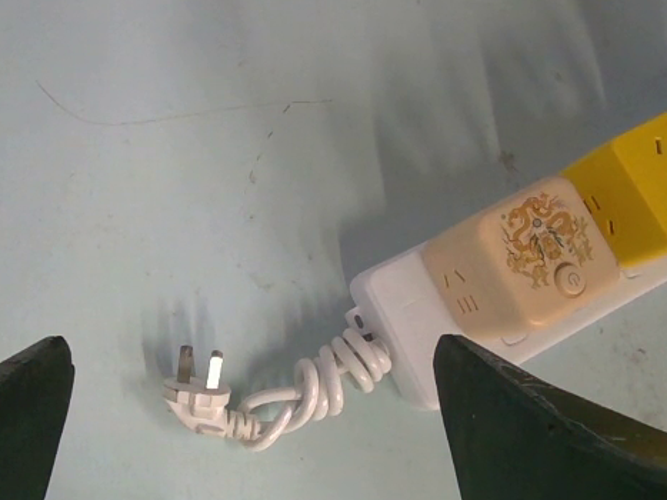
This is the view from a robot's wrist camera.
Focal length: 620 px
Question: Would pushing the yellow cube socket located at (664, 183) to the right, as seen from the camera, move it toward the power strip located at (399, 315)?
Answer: no

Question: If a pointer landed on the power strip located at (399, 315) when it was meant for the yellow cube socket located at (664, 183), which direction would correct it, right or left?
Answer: right

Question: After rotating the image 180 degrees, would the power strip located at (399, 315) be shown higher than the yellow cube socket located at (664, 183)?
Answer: yes

